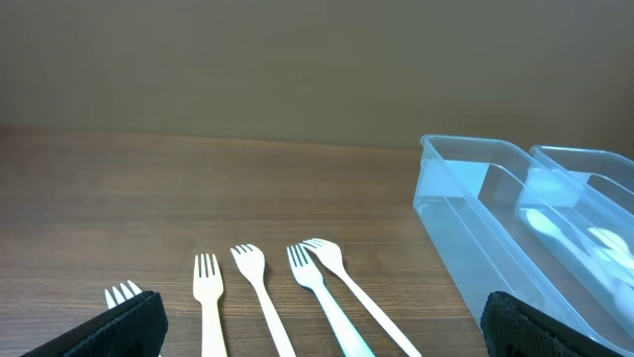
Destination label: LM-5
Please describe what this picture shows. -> Several pale forks lie on a brown wooden surface beside clear plastic containers, some holding pale utensils, with dark gripper fingers visible at the lower edges.
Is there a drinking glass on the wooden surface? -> No, there is no drinking glass on the wooden surface.
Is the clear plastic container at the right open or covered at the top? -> The clear plastic container is open at the top.
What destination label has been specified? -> LM-5
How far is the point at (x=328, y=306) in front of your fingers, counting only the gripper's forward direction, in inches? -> About 6.2 inches.
